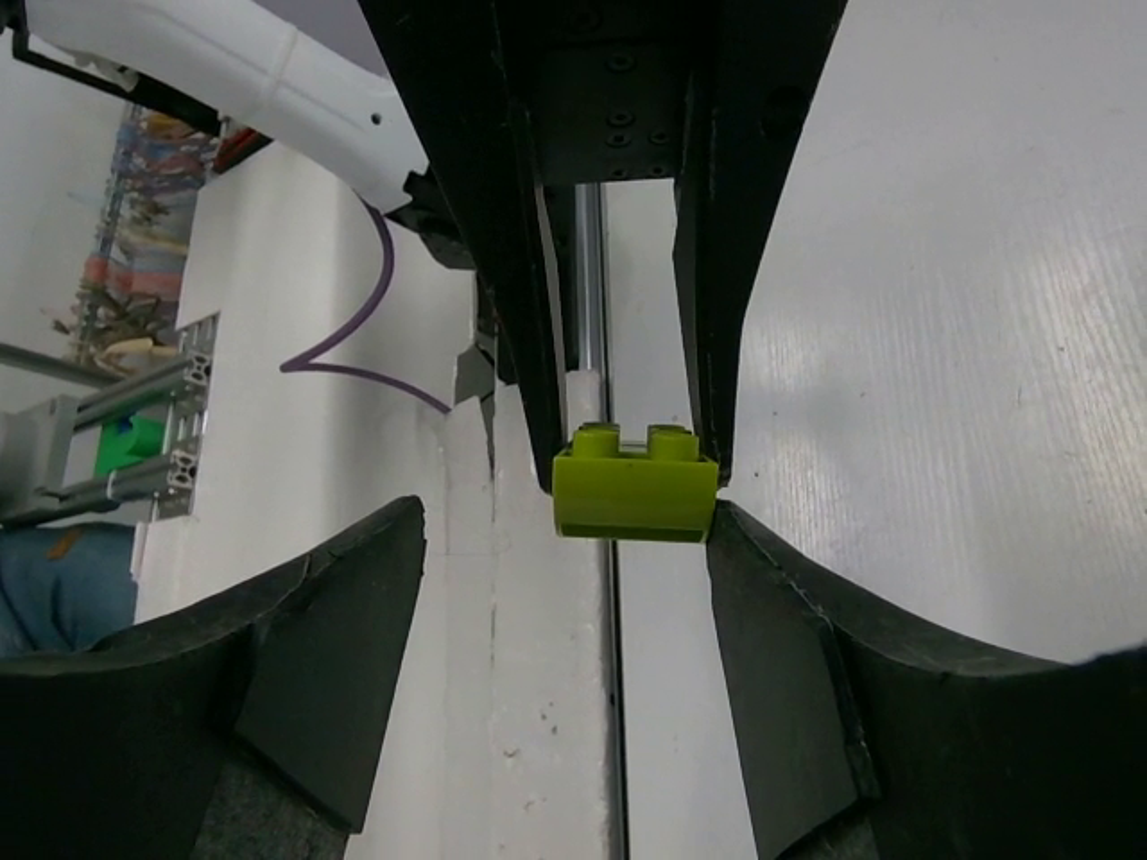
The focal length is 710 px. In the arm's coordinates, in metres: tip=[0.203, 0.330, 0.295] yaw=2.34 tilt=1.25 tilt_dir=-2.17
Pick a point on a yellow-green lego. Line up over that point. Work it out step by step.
Yellow-green lego: pixel (651, 491)
Going straight down, the gripper lands at: (562, 513)
Gap right in the picture ≈ 0.022 m
Gap up in the picture ≈ 0.002 m
Picture right, in the arm's axes = (cos(yaw), sin(yaw)) = (cos(2.34), sin(2.34)) = (-0.696, 0.718)
Picture up, in the arm's axes = (-sin(yaw), cos(yaw)) = (-0.718, -0.696)
Move = gap right · picture right + gap up · picture up = 0.022 · (-0.696, 0.718) + 0.002 · (-0.718, -0.696) = (-0.017, 0.014) m
New position = tip + move = (0.203, 0.330) + (-0.017, 0.014) = (0.186, 0.344) m
Length of the move = √((-0.017)² + 0.014²) = 0.022 m
Already lined up (within 0.02 m)? 0.022 ≥ 0.02, so no
